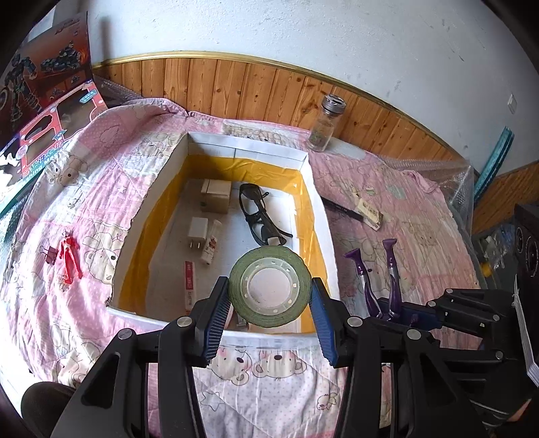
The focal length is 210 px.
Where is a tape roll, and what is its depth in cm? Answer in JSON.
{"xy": [270, 279], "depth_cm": 11.6}
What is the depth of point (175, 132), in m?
0.518
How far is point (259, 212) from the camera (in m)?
0.371
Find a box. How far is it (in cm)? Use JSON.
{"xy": [148, 274], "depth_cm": 24.2}
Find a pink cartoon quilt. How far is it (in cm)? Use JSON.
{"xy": [96, 183], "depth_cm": 34.5}
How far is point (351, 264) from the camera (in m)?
0.377
